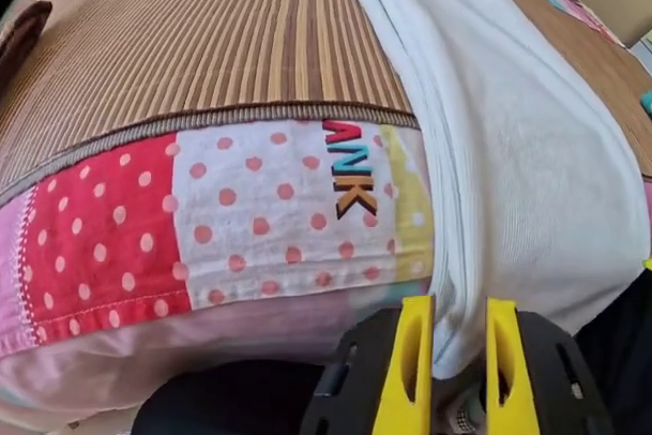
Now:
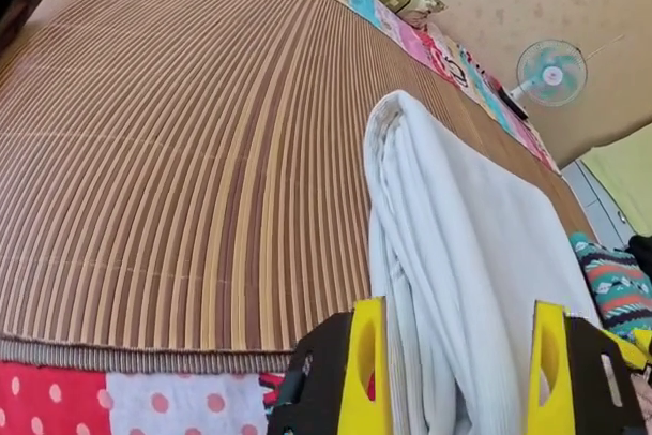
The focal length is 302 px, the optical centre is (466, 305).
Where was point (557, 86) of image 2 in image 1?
out of view
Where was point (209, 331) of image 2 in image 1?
[277, 93]
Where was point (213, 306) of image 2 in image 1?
[281, 80]
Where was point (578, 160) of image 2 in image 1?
[643, 39]
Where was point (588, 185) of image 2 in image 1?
out of view
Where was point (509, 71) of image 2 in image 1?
out of view
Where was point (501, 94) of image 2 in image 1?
out of view
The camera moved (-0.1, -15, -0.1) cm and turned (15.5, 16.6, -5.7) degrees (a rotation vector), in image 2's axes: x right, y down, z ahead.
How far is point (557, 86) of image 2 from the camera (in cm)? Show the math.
Match in image 1: out of view, so can't triangulate
Depth by eye ≈ 150.6 cm
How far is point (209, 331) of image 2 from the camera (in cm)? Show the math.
Match in image 1: (277, 93)
Lens distortion: too large to triangulate
Depth by eye ≈ 16.4 cm
